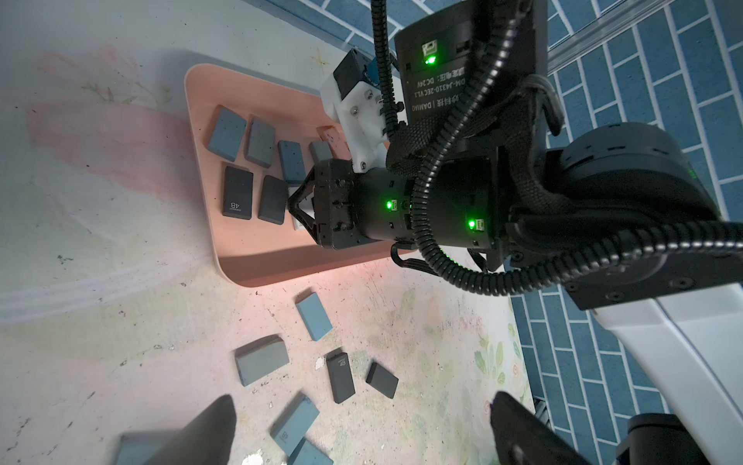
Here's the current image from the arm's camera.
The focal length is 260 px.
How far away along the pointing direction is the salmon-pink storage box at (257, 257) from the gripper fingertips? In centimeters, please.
17.0

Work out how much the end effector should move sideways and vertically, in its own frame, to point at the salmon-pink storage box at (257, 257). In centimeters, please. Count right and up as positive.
-10.7, -3.8

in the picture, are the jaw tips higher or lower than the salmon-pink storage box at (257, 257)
lower

